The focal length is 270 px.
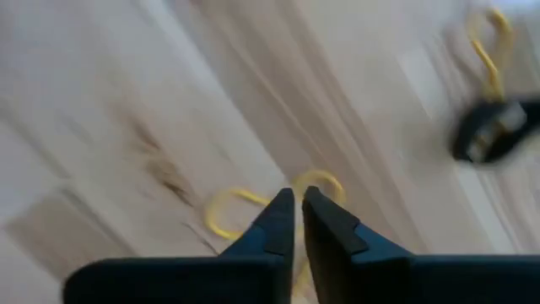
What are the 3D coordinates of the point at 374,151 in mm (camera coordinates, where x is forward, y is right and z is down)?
(157, 57, 0)

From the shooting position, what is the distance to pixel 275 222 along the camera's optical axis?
7.2cm

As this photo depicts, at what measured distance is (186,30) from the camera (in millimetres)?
133

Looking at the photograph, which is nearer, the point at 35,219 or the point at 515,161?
the point at 35,219

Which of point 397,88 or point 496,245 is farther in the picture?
point 496,245

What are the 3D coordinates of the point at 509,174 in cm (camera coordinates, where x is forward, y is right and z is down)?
(17.2, 14.9, 1.4)

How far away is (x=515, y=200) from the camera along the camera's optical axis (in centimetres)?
17.6

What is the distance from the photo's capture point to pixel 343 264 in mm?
60

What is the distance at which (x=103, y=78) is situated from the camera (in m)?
0.131

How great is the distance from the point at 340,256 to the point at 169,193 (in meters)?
0.109

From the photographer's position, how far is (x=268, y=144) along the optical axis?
0.148 metres

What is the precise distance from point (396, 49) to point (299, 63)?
0.055 m

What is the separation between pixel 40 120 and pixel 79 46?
0.040 meters

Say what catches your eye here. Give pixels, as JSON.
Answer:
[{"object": "yellow band", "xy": [252, 203]}]

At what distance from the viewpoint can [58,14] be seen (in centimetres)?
12.4

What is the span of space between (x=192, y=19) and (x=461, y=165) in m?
0.174

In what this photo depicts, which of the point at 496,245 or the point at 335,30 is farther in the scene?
the point at 496,245

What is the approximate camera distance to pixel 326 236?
7.1 centimetres
